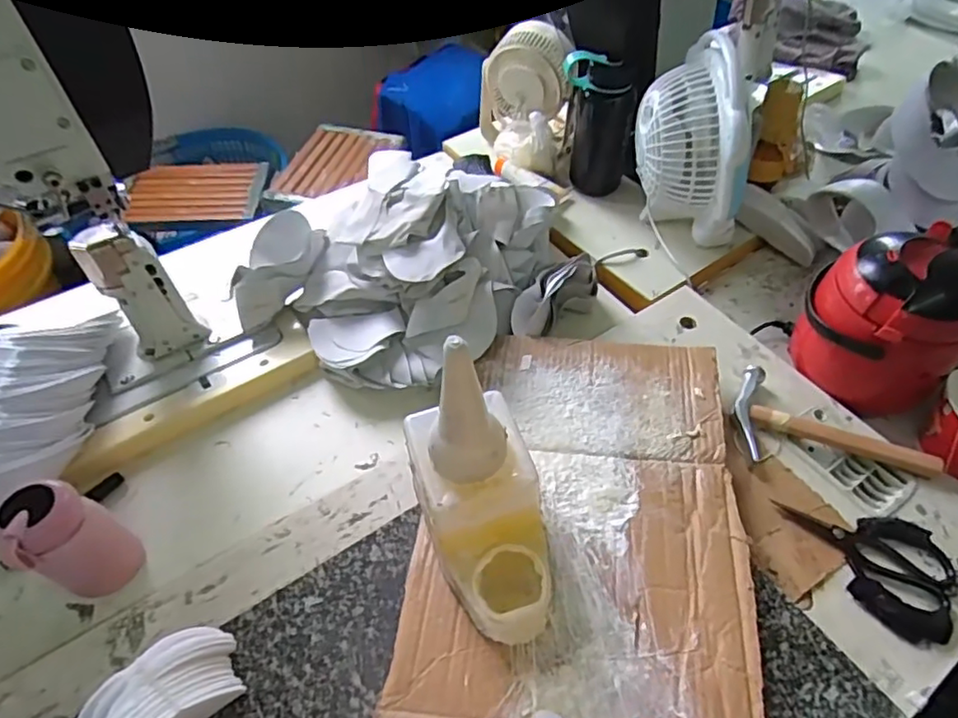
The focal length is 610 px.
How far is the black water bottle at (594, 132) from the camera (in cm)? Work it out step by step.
Edges: (595, 52), (602, 197)
Physical span ≈ 23.8 cm
Span in pixels = sqrt((602 - 595)^2 + (197 - 52)^2) = 145 px
Distance from the camera = focal length * physical span / span in pixels = 610 * 23.8 / 145 = 100.1 cm
